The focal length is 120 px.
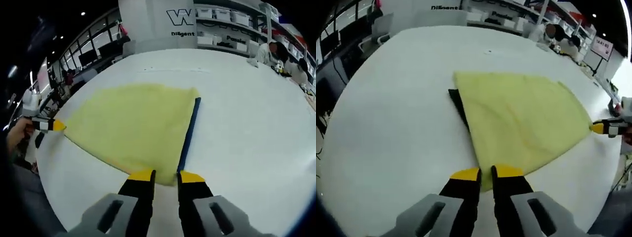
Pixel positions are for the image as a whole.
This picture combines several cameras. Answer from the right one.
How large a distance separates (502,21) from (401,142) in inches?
97.88

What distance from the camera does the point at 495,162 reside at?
0.412ft

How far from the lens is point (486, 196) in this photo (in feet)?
0.36

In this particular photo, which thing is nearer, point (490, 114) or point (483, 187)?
point (483, 187)

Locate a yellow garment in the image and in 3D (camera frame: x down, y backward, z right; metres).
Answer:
(522, 120), at (0.003, -0.178, 0.079)

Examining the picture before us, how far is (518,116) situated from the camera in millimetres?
181

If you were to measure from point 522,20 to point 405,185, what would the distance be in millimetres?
2562

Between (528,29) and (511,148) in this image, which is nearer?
(511,148)

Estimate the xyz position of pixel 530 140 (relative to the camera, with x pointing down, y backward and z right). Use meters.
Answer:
(0.033, -0.156, 0.082)

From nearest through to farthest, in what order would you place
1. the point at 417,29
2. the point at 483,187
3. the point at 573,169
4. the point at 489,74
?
the point at 483,187
the point at 573,169
the point at 489,74
the point at 417,29

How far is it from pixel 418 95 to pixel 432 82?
4.3cm

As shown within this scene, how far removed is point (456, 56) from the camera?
29.9 centimetres

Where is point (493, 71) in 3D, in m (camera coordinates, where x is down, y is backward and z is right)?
(-0.117, -0.272, 0.047)

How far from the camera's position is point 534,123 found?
17.9cm

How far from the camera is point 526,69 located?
32.5 cm

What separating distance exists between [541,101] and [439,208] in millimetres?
251

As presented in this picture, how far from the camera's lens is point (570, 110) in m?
0.23

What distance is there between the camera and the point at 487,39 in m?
0.48

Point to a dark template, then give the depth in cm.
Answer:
[458, 105], 18.2 cm

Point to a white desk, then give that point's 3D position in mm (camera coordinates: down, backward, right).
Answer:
(383, 120), at (4, -145, -143)
